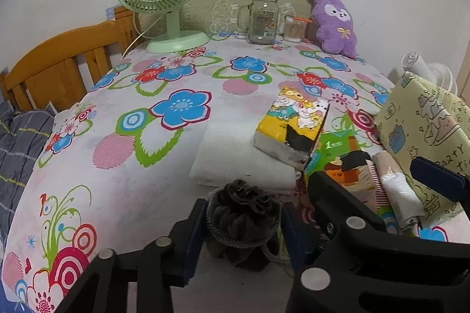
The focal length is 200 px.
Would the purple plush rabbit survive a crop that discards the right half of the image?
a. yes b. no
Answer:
b. no
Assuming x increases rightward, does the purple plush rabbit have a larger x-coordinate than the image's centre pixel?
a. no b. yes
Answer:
b. yes
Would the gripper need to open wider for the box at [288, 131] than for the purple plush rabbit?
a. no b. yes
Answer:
a. no
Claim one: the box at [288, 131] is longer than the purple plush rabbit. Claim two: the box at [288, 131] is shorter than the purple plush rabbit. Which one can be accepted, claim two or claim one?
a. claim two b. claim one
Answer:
a. claim two
